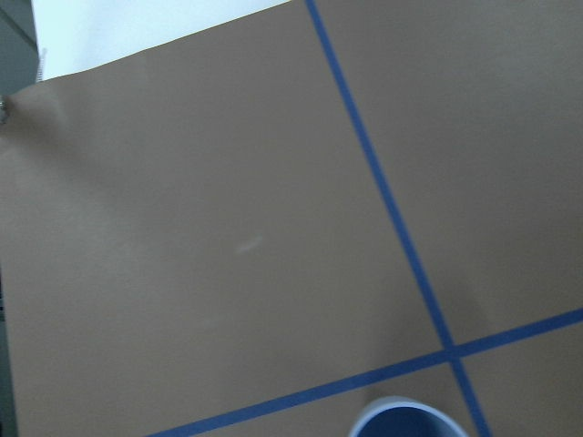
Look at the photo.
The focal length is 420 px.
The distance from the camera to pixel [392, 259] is 40.0 cm.
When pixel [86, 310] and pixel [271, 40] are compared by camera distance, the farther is pixel [271, 40].
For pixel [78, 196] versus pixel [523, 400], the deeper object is pixel [78, 196].
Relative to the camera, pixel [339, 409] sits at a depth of 36.9 cm.
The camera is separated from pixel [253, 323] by 39.4 cm.
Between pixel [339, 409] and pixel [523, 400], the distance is 15.7 cm.
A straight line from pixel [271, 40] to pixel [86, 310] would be 34.6 cm long.
